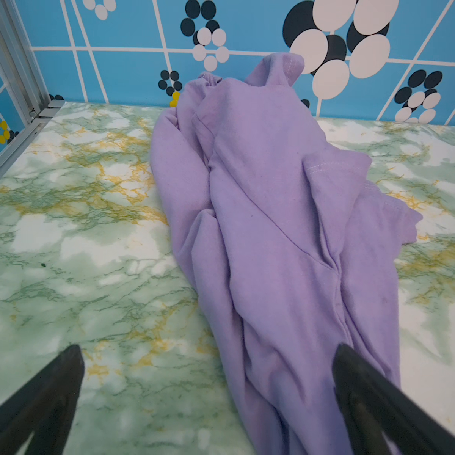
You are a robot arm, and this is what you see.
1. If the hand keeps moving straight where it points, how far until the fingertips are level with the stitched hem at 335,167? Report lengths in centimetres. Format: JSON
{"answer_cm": 15.0}
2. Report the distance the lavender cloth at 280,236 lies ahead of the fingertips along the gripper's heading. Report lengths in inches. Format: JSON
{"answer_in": 4.1}
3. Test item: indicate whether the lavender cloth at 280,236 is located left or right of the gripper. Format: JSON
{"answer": "right"}
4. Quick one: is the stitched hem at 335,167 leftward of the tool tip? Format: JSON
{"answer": false}
